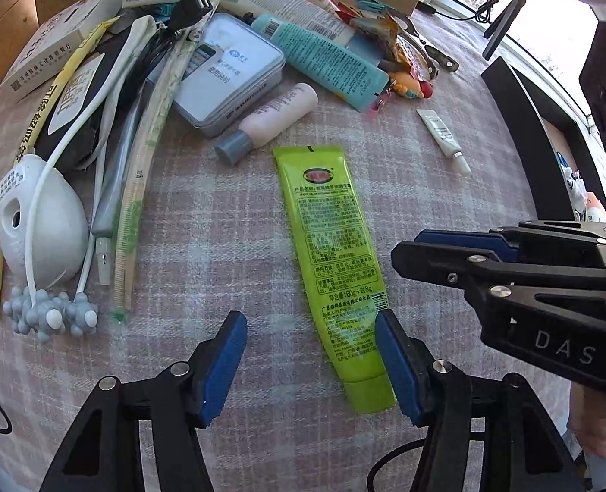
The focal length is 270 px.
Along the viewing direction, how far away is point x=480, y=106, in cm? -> Approx. 21.9cm
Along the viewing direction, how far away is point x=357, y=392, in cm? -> Approx. 11.9cm
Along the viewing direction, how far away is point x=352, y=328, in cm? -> Approx. 12.5cm
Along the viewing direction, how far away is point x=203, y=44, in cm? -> Approx. 11.7cm
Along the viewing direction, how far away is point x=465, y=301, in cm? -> Approx. 16.0cm
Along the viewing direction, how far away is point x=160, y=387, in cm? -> Approx. 6.5cm
